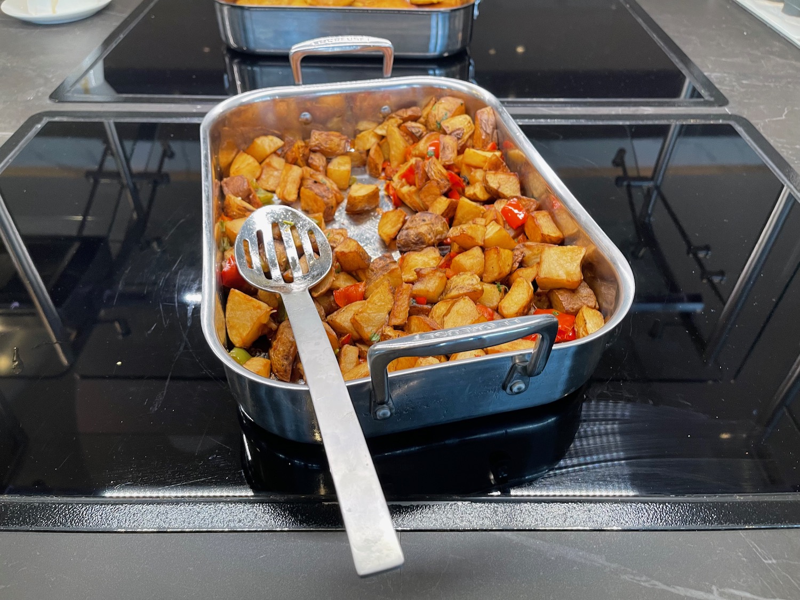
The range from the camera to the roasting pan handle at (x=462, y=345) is five hundred fifty-eight millimetres.
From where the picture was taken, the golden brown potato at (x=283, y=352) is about six hundred seventy millimetres away.
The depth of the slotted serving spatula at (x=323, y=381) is five hundred seventy-one millimetres.
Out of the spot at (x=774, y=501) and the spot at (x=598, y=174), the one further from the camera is the spot at (x=598, y=174).
